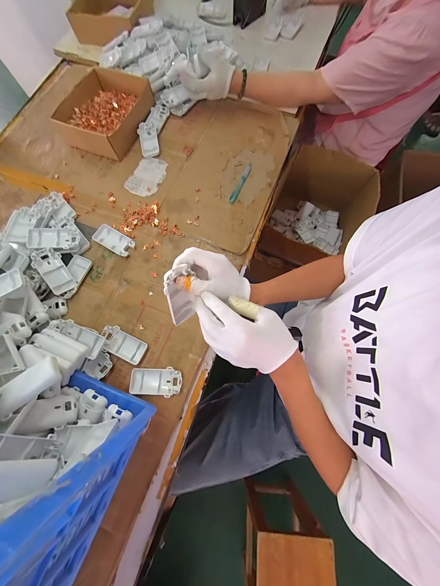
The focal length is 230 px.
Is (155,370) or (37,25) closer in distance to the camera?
(155,370)

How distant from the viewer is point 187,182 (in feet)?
1.87

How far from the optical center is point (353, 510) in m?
0.30

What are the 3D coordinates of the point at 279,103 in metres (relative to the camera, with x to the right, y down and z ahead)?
(0.157, -0.501, 0.616)

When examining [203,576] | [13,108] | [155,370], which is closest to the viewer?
[155,370]

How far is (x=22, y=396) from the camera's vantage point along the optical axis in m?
0.30

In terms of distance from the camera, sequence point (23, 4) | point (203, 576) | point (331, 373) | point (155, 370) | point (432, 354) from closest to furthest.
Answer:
point (432, 354), point (331, 373), point (155, 370), point (23, 4), point (203, 576)

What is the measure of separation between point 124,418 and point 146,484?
0.14 m

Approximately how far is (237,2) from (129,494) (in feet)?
3.97

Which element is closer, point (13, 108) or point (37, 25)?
point (37, 25)

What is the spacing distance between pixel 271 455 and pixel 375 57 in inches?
35.23

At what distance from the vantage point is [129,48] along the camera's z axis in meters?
0.63

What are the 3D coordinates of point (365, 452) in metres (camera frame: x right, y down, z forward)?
(0.164, 0.180, 0.264)

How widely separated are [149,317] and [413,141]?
1.83 meters

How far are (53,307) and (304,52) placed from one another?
1.03 m

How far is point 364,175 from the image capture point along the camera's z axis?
0.76 metres

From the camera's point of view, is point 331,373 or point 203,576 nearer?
point 331,373

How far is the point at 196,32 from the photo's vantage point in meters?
0.67

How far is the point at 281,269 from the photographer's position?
36.66 inches

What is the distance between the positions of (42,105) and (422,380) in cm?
106.1

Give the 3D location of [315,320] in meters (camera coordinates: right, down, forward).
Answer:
(0.163, 0.047, 0.396)

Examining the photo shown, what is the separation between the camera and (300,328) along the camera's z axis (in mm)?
480

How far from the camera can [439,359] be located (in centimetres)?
21.1
